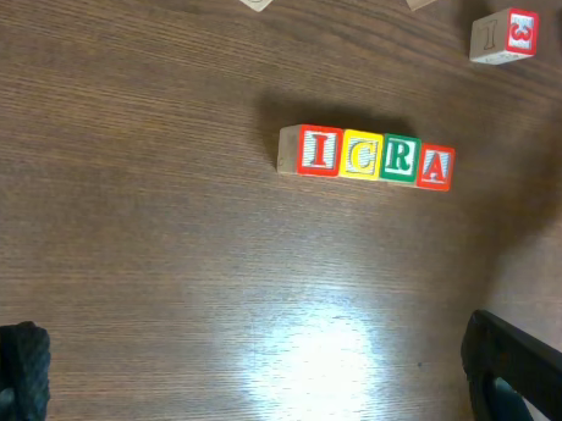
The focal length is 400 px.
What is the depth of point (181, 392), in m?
0.263
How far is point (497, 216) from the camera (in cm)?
33.7
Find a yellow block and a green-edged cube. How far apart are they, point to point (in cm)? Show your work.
Yellow block: pixel (361, 150), depth: about 25.2 cm
Green-edged cube: pixel (402, 147), depth: about 26.1 cm
Gap in the image plane: about 3.0 cm
Depth gap = 26.1 - 25.2 = 0.9 cm
Straight-line distance = sqrt(gap in the image plane^2 + depth gap^2) = sqrt(3.0^2 + 0.9^2) = 3.1 cm
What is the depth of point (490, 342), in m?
0.082
